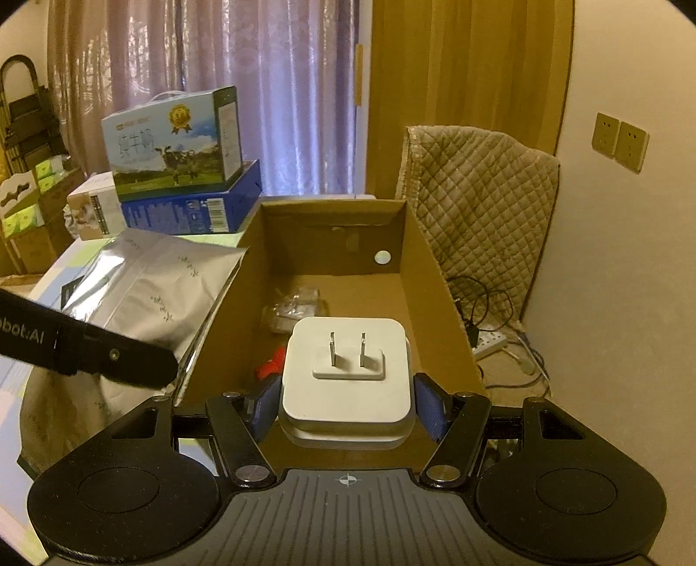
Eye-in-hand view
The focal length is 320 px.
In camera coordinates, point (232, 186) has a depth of 60.5cm.
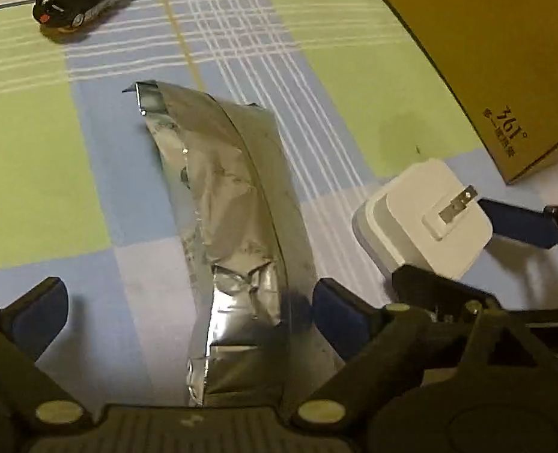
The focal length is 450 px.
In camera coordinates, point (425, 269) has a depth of 19.8cm.
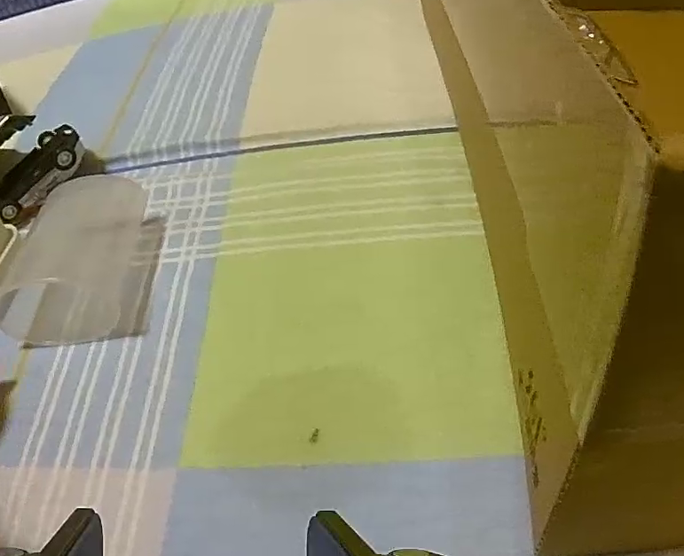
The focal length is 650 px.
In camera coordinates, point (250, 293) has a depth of 25.5cm.
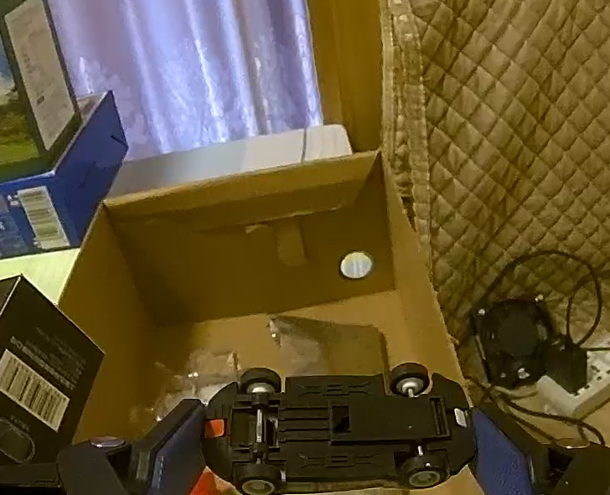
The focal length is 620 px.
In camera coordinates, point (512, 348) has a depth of 81.5cm.
